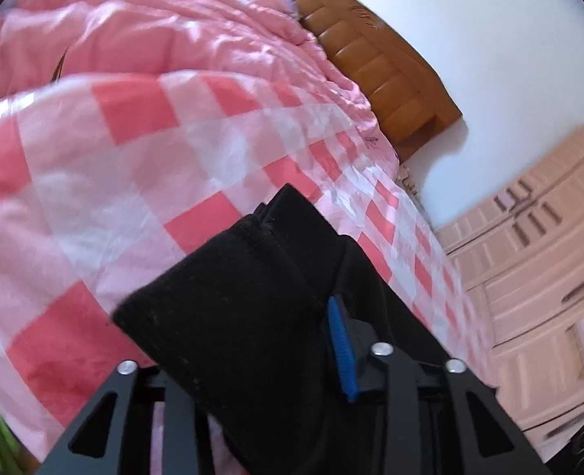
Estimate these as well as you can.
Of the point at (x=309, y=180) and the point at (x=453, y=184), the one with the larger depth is the point at (x=453, y=184).
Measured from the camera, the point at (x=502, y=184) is 134 cm away.
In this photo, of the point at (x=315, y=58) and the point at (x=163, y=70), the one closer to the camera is the point at (x=163, y=70).
